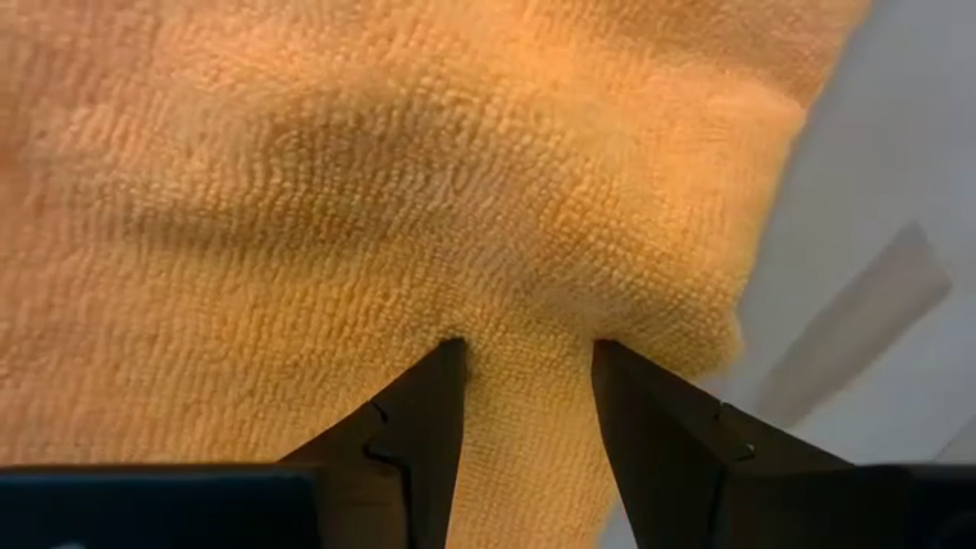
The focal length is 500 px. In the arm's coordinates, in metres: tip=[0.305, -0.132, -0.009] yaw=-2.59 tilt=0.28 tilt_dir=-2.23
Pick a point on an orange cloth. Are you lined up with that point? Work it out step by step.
Orange cloth: pixel (526, 400)
Where the gripper would land: (534, 360)
Error right in the picture ≈ -0.001 m
Error up in the picture ≈ -0.010 m
Picture right, in the arm's axes = (cos(yaw), sin(yaw)) = (cos(-2.59), sin(-2.59)) = (-0.852, -0.524)
Picture up, in the arm's axes = (-sin(yaw), cos(yaw)) = (0.524, -0.852)
Move = error right × picture right + error up × picture up = -0.001 × (-0.852, -0.524) + (-0.010) × (0.524, -0.852) = (-0.004, 0.009) m
New position = tip + move = (0.305, -0.132) + (-0.004, 0.009) = (0.301, -0.123) m
Distance to move = √((-0.004)² + 0.009²) = 0.010 m
Lined up (within 0.02 m)? 0.010 < 0.02, so yes
